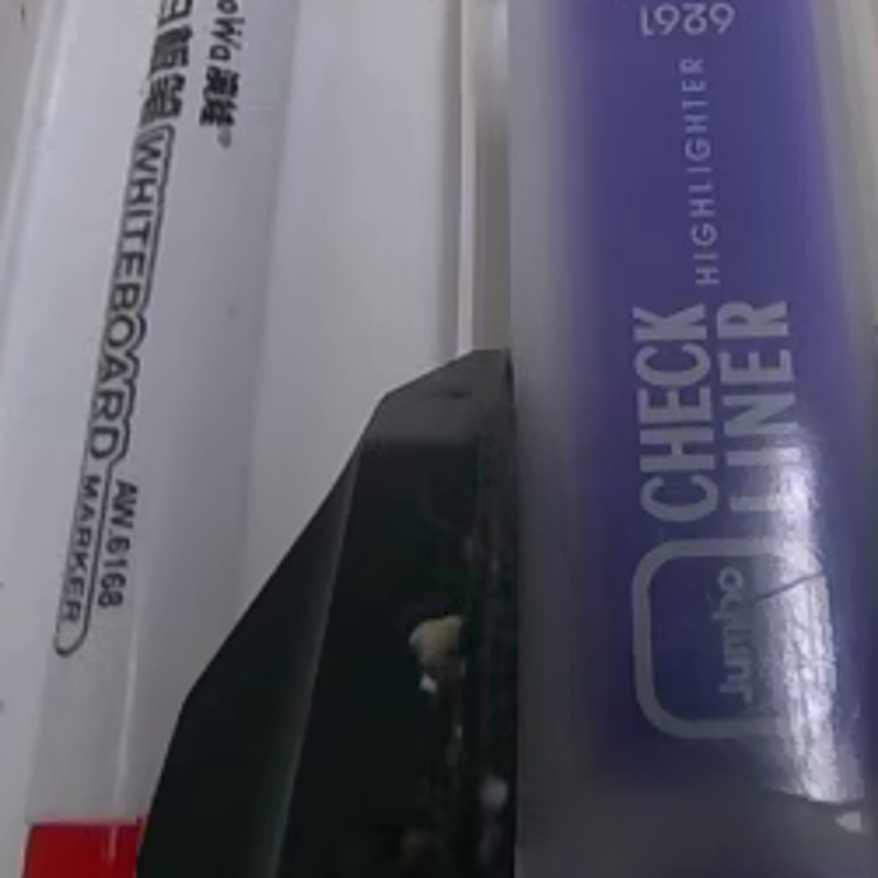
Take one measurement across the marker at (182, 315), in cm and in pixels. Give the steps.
Actual span ≈ 1.5 cm
Edge pixels: (103, 303), (259, 328)
Span in the image = √((259 − 103)² + (328 − 303)²) = 158 px
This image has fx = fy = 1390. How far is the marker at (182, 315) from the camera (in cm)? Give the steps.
Distance from the camera = focal length × actual span ÷ span in the image = 1390 × 1.5 ÷ 158 = 13.2 cm
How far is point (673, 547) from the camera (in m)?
0.08
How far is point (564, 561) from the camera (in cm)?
8.3
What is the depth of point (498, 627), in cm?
7.4
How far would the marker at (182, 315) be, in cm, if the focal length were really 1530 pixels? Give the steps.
Distance from the camera = focal length × actual span ÷ span in the image = 1530 × 1.5 ÷ 158 = 14.5 cm
